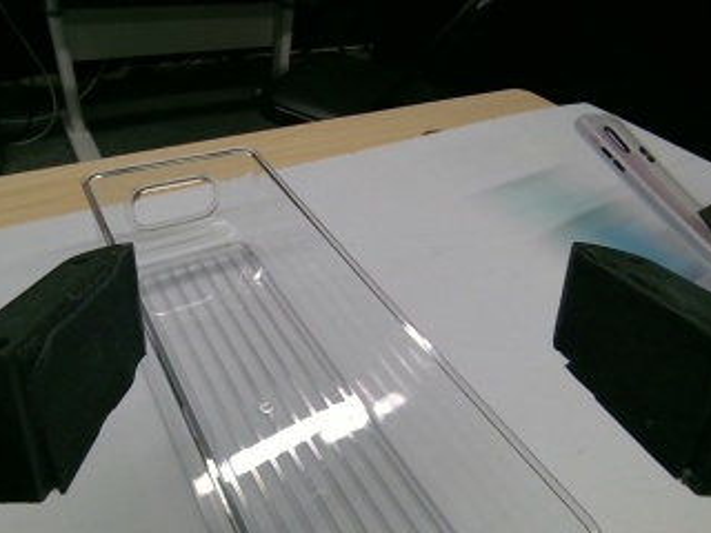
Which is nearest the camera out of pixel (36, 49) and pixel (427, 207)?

pixel (427, 207)

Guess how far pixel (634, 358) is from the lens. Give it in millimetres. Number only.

83

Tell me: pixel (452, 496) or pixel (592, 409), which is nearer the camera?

pixel (452, 496)

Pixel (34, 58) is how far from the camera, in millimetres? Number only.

1438

